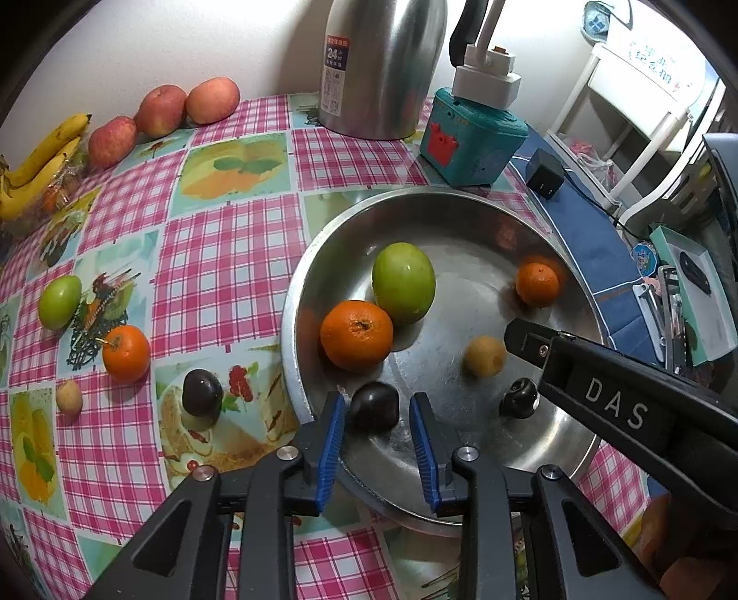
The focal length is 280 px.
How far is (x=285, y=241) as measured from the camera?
195 millimetres

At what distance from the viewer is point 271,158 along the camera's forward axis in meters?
0.230

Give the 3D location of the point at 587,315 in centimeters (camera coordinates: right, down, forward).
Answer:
(17.4, -0.8, 18.3)

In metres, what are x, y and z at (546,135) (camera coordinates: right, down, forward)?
(0.372, -0.409, 0.426)

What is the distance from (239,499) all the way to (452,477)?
6.1cm

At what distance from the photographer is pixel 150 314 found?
157 mm

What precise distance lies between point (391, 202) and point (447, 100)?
0.127m

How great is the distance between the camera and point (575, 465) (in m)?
0.132

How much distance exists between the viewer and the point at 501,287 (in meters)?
0.211

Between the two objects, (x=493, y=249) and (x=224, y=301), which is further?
(x=493, y=249)

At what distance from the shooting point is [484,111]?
0.588 feet

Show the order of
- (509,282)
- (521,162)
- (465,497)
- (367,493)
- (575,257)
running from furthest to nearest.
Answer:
(521,162), (575,257), (509,282), (367,493), (465,497)

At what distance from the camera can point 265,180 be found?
21.7cm

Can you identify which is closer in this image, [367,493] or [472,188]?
[367,493]

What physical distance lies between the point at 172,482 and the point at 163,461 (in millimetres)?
14

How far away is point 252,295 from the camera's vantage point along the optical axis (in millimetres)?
175

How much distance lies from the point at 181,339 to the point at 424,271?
161 millimetres

